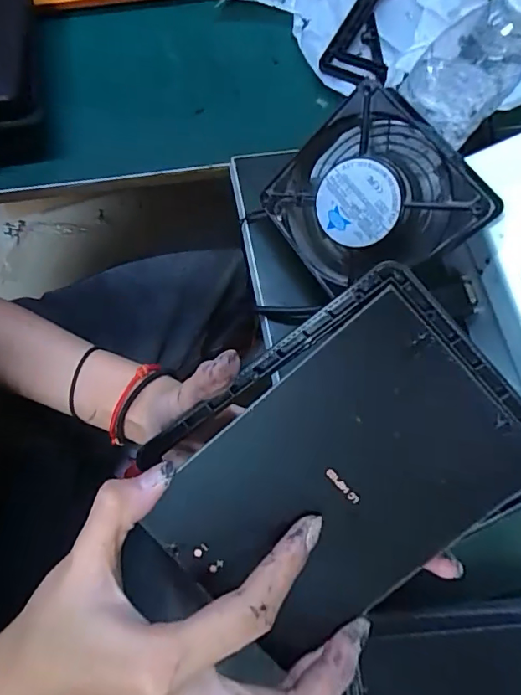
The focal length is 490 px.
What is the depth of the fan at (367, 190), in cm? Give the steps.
Opposite edges: (439, 135), (306, 269)
Physical size ≈ 13.6 cm
Size in the image = √((439 − 306)² + (269 − 135)²) = 189 px
Depth = focal length × physical size / size in the image = 490 × 13.6 / 189 = 35.3 cm
